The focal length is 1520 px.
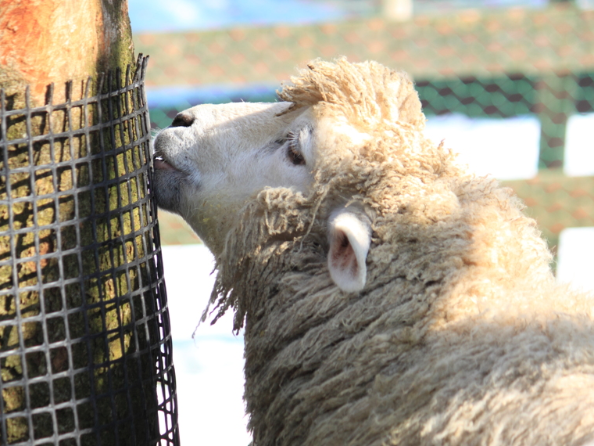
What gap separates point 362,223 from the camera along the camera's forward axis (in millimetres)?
3181

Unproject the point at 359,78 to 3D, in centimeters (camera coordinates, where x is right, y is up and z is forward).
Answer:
(15, 35, 364)

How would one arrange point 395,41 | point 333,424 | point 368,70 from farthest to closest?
point 395,41
point 368,70
point 333,424

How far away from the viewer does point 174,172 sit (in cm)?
378

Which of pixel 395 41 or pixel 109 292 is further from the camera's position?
pixel 395 41

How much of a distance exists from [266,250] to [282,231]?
6 cm

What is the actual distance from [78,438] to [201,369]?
22.0 feet

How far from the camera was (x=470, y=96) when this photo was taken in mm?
12359

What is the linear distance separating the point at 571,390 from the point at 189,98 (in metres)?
10.1

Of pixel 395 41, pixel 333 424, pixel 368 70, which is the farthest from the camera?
pixel 395 41

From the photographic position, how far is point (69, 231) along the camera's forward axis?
289 centimetres

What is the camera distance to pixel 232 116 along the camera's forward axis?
3.89 m

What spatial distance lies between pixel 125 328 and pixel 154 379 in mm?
237

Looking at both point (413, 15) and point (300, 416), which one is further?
point (413, 15)

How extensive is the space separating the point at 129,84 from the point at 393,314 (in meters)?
0.73

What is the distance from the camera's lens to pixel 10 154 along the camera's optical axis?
2740mm

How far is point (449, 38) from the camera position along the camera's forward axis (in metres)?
8.87

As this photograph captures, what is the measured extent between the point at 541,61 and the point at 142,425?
625cm

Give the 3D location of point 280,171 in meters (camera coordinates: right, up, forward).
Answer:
(-0.04, 0.12, 3.60)

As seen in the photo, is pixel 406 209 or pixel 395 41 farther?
pixel 395 41

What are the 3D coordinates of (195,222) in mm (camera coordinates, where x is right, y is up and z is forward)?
(-257, 1, 3823)

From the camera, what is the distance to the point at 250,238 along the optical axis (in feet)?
11.5

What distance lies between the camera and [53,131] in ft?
9.22
